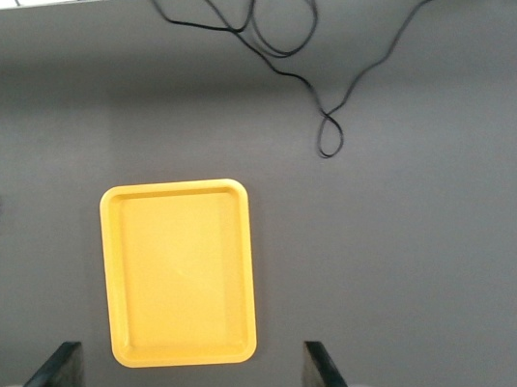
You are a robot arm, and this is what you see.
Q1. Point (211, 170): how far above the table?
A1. 0 millimeters

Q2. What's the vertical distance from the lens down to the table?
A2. 695 millimeters

